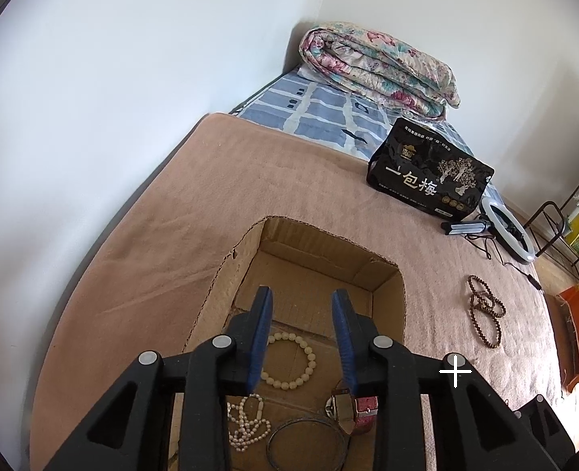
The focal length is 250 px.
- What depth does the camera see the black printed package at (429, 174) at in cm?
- 40.1 centimetres or so.
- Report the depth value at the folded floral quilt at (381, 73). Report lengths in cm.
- The folded floral quilt at (381, 73) sits about 83.1 centimetres away.
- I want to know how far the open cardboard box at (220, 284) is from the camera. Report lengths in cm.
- Around 20.9 centimetres.
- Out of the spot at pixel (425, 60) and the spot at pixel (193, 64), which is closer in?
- It's the spot at pixel (193, 64).
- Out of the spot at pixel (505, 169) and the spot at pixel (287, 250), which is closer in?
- That would be the spot at pixel (287, 250).
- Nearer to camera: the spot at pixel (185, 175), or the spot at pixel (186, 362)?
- The spot at pixel (186, 362), it seems.
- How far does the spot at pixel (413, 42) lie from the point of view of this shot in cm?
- Looks like 97.7 centimetres.
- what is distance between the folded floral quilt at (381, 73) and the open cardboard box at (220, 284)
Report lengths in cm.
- Best guess: 105.2 centimetres.
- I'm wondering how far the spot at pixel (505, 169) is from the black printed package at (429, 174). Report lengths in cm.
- Approximately 175.0 centimetres.
